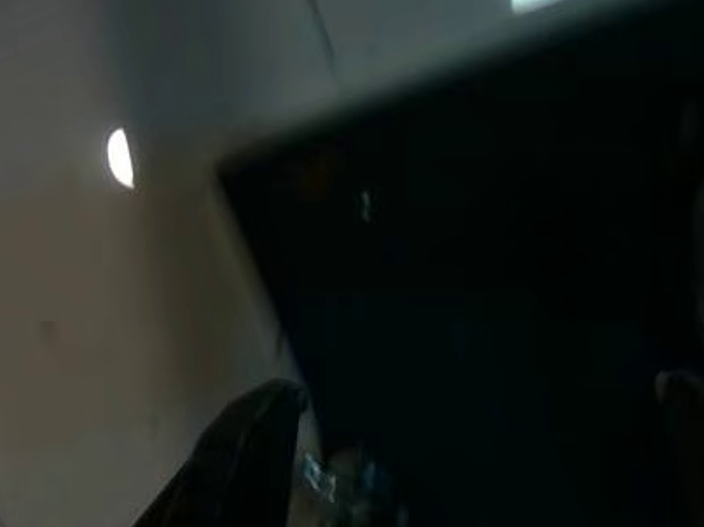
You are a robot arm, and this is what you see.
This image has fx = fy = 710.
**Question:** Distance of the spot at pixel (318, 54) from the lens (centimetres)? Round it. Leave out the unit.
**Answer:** 63

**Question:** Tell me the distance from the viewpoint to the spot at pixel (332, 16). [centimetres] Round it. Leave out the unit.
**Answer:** 62

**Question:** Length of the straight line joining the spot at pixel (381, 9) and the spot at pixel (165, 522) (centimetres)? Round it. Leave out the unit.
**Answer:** 59

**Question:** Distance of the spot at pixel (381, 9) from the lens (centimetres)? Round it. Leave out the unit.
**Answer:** 61

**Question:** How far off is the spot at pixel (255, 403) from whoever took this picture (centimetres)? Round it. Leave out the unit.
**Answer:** 10

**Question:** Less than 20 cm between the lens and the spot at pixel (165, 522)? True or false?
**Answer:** True

